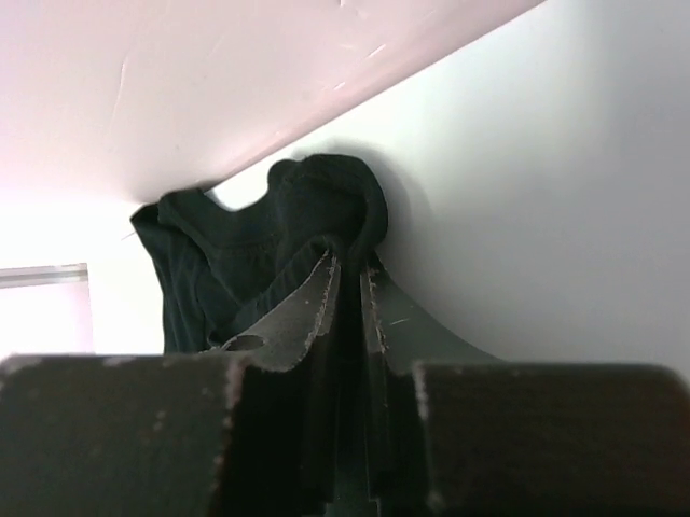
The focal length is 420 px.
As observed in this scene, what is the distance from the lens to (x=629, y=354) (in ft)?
0.354

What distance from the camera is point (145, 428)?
0.035 m

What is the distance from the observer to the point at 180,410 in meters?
0.035

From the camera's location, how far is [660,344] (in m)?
0.103

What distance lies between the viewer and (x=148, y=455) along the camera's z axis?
34 millimetres
